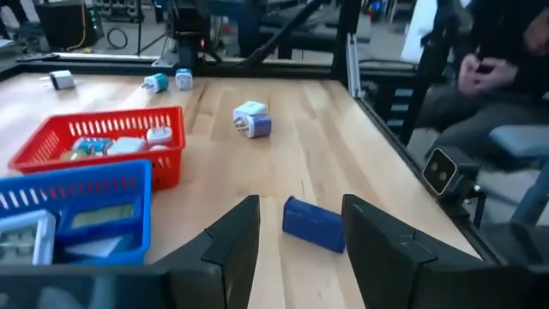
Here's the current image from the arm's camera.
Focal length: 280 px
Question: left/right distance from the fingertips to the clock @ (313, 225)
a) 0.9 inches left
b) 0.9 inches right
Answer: b) 0.9 inches right

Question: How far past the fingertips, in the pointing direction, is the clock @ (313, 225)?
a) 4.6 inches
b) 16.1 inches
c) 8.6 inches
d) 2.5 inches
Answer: a) 4.6 inches

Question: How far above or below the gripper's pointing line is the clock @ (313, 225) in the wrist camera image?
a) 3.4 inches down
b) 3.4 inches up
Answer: a) 3.4 inches down

